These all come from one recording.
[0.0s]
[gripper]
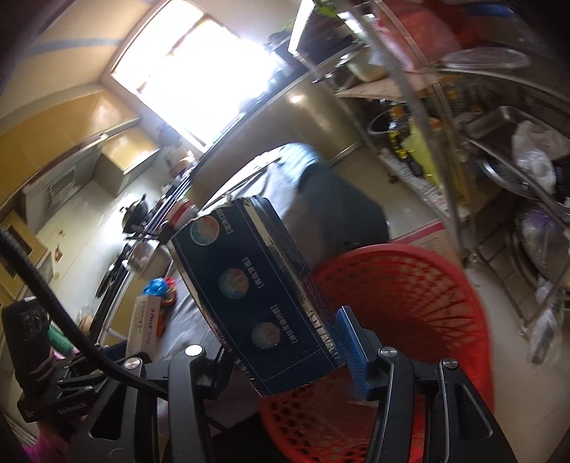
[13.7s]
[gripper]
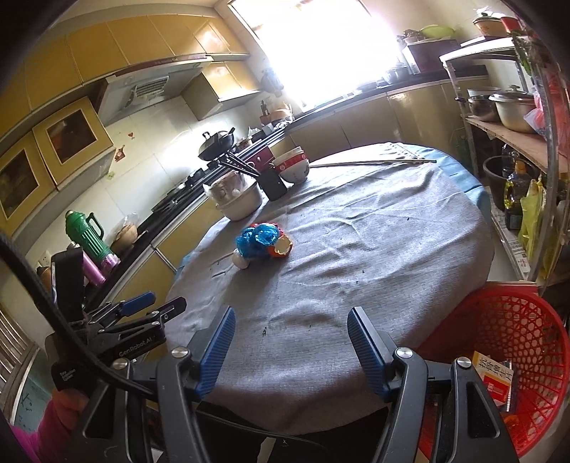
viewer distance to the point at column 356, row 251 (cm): 33.1
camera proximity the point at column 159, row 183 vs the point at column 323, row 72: point at column 159, row 183
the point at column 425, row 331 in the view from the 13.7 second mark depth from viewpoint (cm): 18.6
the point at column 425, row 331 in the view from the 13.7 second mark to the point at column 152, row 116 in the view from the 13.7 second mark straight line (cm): 191.1
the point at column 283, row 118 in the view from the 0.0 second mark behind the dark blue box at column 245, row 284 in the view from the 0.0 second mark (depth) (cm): 129.8
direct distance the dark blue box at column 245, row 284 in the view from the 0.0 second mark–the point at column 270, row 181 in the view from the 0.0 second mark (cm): 36.2
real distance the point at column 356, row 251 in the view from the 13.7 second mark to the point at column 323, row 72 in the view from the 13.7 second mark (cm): 217.4
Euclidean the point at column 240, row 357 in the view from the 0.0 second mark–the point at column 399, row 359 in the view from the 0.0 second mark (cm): 6.2
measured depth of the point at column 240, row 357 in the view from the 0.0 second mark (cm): 8.0
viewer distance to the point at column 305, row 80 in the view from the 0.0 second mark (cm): 118.4
